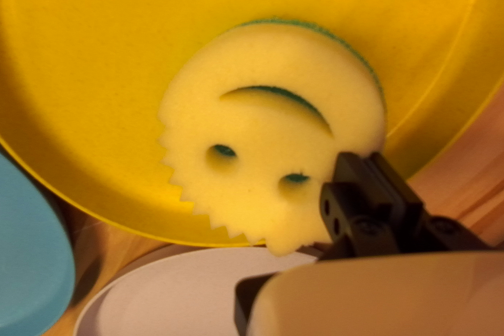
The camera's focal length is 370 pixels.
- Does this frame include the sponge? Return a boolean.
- true
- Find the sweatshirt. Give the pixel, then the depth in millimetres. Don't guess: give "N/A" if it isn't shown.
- N/A
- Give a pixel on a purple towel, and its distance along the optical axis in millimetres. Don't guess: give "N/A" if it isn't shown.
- N/A
